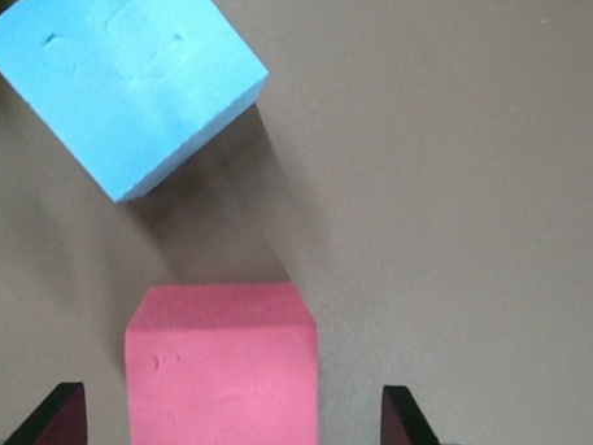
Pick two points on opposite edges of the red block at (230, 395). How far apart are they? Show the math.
Actual size ≈ 5.9 cm
Edges: (128, 400), (317, 392)
Size in the image = √((317 − 128)² + (400 − 392)²) = 189 px
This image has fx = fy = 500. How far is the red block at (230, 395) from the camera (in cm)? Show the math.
Depth = focal length × actual size / size in the image = 500 × 5.9 / 189 = 15.6 cm
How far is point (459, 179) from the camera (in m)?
0.216
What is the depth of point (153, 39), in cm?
14.4
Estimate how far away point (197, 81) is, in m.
0.146
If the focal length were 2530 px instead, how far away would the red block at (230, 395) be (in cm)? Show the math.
Depth = focal length × actual size / size in the image = 2530 × 5.9 / 189 = 79.0 cm
